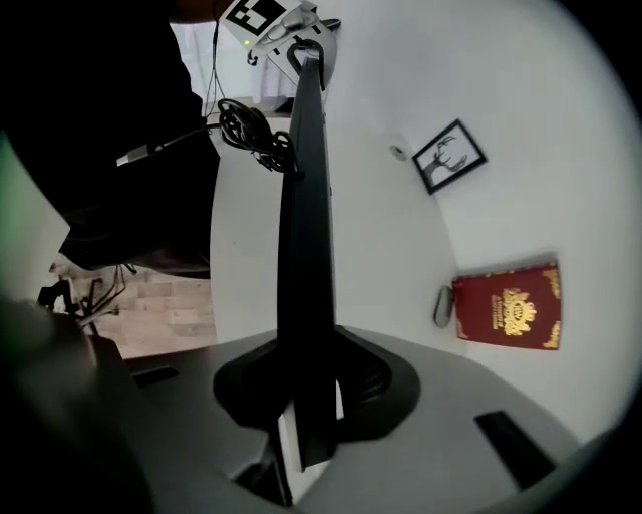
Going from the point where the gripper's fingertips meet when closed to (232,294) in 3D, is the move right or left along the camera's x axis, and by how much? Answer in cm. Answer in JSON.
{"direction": "left", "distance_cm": 13.5}

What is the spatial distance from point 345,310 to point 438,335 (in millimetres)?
275

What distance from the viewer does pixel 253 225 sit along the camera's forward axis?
25.6cm

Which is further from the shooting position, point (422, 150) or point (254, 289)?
point (422, 150)

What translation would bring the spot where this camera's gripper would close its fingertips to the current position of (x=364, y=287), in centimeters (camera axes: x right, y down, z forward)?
(9.2, 1.2, 17.0)

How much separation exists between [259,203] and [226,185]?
0.276 ft

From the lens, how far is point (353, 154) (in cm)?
35.8

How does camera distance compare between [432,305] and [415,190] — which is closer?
[432,305]

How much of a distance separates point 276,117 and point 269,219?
12.74 inches

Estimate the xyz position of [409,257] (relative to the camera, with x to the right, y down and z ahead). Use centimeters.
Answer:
(20.9, 0.9, 32.0)

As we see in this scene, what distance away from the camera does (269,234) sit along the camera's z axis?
0.26 meters

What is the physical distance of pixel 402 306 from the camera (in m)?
0.29

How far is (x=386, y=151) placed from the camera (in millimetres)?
401

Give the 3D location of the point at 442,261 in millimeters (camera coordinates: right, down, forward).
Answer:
(338, 22, 348)

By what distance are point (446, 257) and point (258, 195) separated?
504 mm

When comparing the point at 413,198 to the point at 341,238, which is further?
the point at 413,198

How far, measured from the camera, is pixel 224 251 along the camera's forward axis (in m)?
0.23

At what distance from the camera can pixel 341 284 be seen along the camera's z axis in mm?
268

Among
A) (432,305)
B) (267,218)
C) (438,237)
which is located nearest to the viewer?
(267,218)

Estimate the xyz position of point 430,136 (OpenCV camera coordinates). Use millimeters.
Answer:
(365, -385, 354)

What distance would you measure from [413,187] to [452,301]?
1.124ft

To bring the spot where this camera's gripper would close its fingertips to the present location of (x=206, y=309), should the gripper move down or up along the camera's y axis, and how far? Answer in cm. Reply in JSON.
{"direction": "down", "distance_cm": 32.3}

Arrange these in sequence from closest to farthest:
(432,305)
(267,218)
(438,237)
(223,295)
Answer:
(223,295) < (267,218) < (432,305) < (438,237)

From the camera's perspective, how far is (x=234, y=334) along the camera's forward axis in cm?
20.8

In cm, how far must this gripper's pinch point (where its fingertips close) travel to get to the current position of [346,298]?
16.9

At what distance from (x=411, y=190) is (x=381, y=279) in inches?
11.47

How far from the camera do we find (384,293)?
0.931 feet
